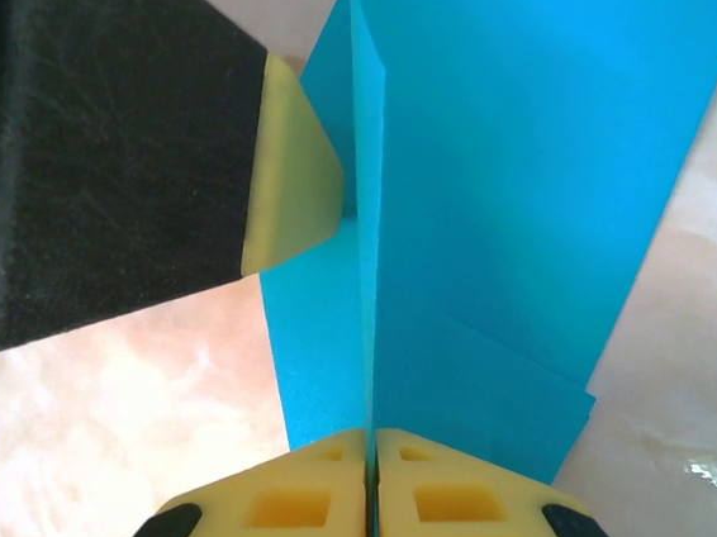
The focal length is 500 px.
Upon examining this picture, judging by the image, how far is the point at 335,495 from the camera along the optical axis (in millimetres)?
67

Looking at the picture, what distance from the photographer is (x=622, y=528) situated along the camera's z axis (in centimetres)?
9.1

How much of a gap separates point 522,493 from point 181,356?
98mm

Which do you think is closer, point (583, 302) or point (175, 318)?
point (583, 302)

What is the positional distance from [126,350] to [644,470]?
0.131 m

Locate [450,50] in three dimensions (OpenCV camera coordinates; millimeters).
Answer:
(22, -53, 119)

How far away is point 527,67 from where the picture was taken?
111 mm

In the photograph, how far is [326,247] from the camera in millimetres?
123

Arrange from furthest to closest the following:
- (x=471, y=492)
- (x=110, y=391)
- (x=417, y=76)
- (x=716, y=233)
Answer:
(x=110, y=391), (x=417, y=76), (x=716, y=233), (x=471, y=492)

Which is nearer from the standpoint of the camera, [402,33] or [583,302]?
[583,302]

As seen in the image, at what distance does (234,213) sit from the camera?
0.069 m

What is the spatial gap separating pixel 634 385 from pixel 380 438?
0.166 ft

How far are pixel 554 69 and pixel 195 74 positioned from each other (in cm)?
8.1

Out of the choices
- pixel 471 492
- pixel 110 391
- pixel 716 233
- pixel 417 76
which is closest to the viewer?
pixel 471 492

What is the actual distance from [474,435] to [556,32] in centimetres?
9.0

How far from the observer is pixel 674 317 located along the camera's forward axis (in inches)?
3.67

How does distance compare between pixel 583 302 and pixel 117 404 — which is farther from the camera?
pixel 117 404

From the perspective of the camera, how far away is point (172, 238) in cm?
6.4

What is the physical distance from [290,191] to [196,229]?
0.019 metres

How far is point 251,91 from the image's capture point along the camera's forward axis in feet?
0.227

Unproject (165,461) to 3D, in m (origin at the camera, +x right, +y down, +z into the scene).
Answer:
(-0.050, 0.050, 0.131)

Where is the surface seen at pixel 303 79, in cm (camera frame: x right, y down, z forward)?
(-1.5, -5.1, 13.3)

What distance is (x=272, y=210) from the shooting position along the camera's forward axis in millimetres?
75
